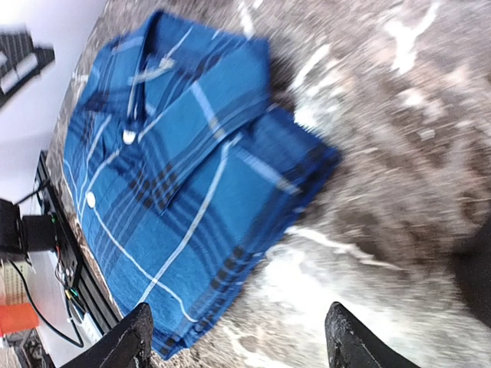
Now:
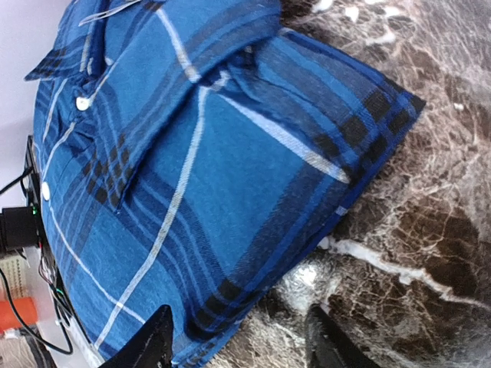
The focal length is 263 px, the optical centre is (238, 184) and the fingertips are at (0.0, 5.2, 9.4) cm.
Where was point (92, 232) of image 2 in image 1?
[138, 228]
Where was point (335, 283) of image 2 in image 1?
[301, 254]
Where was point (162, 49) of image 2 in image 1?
[199, 114]
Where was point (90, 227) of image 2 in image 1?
[137, 224]
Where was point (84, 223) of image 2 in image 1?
[132, 222]
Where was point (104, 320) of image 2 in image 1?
[139, 295]
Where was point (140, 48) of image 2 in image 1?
[180, 109]
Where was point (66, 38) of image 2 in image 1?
[109, 83]
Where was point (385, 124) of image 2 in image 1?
[320, 164]
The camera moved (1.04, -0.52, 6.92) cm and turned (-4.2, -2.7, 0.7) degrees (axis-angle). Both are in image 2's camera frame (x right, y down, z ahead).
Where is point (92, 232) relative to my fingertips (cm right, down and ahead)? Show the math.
Same point in image 1: (138, 228)
Lens distortion: too large to triangulate
Depth by eye ≈ 12.2 cm
Right of the camera ≈ -7.7 cm
Down from the camera ≈ 2.5 cm
Offset = (right, down, depth) - fingertips = (-7.7, 2.5, 12.2) - (0.0, 5.2, 9.4) = (-7.7, -2.7, 2.8) cm
Would the fingertips close on that exact spot? no
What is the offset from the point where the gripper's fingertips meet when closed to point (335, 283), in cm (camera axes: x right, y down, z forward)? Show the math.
Same point in image 1: (301, 254)
Lens distortion: too large to triangulate
Depth by eye ≈ 9.0 cm
Right of the camera ≈ 3.6 cm
Down from the camera ≈ 3.7 cm
Offset = (right, down, depth) - fingertips = (3.6, 3.7, 9.0) - (0.0, 5.2, 9.4) = (3.6, -1.5, -0.4) cm
Would the fingertips close on that exact spot? maybe
